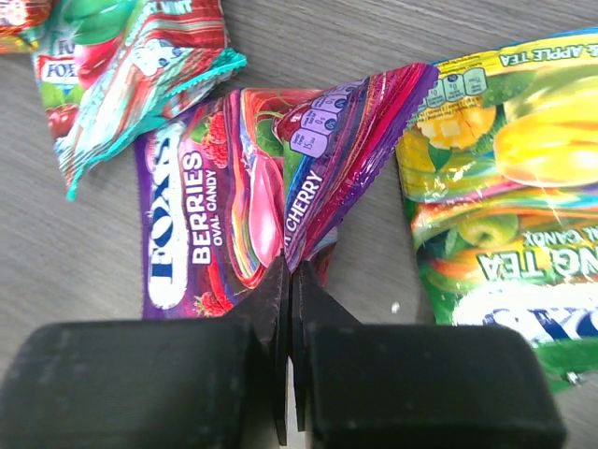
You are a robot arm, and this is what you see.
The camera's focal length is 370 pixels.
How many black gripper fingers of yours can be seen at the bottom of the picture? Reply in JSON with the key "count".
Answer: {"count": 2}
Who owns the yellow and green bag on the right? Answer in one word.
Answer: Unknown
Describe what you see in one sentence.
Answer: My black gripper is at a purple bag of berry candy, with other colorful candy bags lying around it on a grey surface.
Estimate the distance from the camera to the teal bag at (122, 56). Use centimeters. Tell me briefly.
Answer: Around 17.0cm.
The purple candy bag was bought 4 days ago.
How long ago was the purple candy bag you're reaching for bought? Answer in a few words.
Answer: 4 days ago
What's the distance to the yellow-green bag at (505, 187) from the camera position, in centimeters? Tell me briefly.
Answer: Depth: 15.4cm.
